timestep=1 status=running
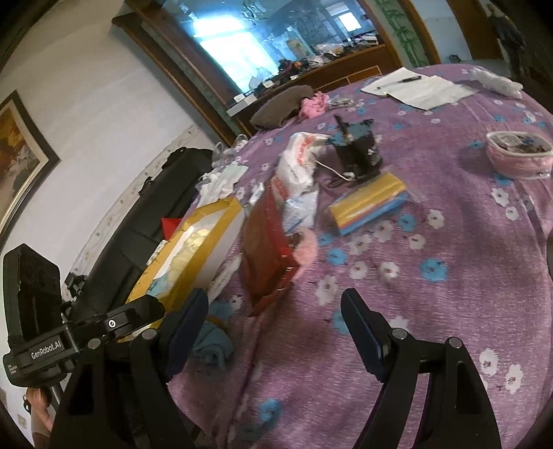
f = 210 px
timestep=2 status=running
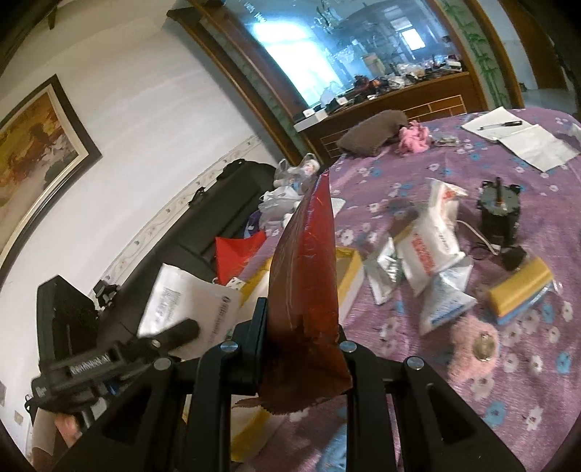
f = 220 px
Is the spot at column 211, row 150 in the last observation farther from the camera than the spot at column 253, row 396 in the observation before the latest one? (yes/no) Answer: Yes.
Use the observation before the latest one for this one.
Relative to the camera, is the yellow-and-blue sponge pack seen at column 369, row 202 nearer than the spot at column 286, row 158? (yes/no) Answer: Yes.
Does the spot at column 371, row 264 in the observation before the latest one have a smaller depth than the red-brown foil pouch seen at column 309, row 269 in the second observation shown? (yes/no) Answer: No.
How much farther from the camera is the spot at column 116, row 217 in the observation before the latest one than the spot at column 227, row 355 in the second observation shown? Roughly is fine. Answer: 111 centimetres.
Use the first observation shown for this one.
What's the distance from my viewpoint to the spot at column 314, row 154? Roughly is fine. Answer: Roughly 30 centimetres.
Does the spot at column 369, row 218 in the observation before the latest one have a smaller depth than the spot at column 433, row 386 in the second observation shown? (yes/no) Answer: No.
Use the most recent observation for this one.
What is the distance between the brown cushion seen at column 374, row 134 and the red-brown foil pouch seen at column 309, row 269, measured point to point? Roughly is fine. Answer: Roughly 62 centimetres.
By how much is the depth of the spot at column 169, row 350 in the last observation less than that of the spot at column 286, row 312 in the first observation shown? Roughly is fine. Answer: 4 centimetres.
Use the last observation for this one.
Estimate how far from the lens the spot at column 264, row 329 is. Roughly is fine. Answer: Roughly 9 centimetres.
